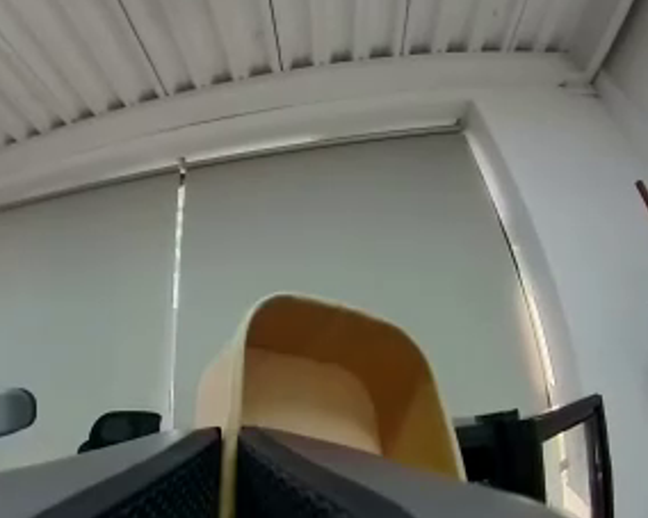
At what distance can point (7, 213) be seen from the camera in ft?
5.969

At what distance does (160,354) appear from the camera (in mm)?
1475

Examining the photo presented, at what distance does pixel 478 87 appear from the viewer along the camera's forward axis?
189.9cm

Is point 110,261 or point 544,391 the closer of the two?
point 544,391

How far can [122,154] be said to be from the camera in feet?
5.870

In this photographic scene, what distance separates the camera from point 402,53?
1861mm

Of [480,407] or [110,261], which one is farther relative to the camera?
[110,261]

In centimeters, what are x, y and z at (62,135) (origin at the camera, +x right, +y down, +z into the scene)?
(-165.0, -83.0, 174.9)

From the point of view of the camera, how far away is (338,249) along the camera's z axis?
1719mm

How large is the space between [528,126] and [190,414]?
2250 millimetres

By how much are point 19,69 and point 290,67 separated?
5.254 feet

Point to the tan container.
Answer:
[329, 384]

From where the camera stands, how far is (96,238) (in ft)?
5.687

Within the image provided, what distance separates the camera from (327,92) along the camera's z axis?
1.857 metres

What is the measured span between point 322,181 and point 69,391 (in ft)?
5.749

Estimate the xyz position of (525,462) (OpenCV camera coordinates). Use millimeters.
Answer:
(284, 266, 418)

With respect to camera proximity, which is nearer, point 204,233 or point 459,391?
point 459,391

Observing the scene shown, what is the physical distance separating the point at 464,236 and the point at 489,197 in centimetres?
30.0
